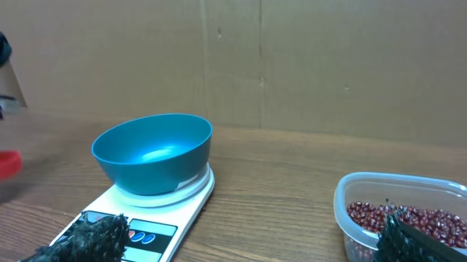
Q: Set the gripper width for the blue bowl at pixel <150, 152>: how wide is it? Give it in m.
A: 0.137 metres wide.
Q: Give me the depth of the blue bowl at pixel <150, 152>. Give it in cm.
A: About 45.1 centimetres from the camera.
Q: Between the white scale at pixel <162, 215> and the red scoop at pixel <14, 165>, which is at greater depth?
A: Probably the red scoop.
